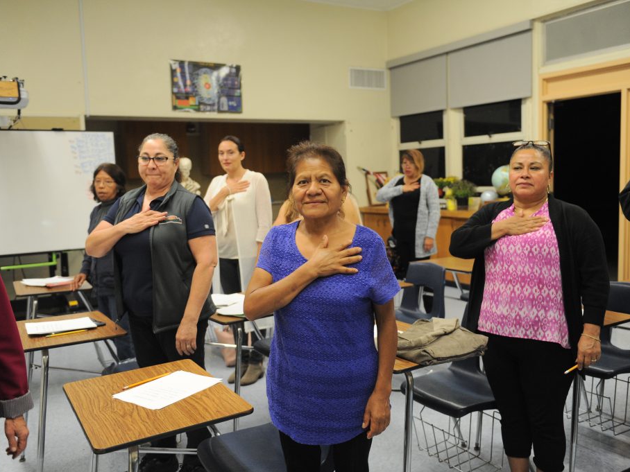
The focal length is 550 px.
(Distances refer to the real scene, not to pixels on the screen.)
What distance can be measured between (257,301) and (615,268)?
16.7 feet

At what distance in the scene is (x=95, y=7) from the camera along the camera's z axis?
588 centimetres

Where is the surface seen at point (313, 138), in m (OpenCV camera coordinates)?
(-0.02, -1.52, 8.48)

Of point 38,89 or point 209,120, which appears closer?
point 38,89

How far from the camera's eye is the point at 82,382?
6.11ft

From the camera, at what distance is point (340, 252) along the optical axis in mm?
1410

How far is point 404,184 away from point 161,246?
10.7ft

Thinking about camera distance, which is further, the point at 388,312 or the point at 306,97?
the point at 306,97

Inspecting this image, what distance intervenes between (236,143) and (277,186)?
5489 millimetres

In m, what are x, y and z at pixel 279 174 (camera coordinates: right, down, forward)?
(-0.60, -1.04, 9.19)

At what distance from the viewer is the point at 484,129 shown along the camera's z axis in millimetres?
6661

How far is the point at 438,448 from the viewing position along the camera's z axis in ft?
9.11

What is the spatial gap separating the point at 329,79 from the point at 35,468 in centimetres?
598

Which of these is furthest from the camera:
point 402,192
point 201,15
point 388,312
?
point 201,15

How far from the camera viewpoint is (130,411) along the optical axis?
5.30ft

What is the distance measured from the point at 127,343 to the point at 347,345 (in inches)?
94.7

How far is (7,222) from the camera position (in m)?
5.28

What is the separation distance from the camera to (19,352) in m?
1.42

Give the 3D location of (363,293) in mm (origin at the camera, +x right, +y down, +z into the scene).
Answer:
(128, 151, 1431)

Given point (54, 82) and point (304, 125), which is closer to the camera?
point (54, 82)

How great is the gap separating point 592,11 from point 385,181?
128 inches

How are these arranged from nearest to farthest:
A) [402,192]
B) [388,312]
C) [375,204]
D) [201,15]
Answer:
[388,312] < [402,192] < [201,15] < [375,204]

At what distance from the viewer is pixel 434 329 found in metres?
2.14
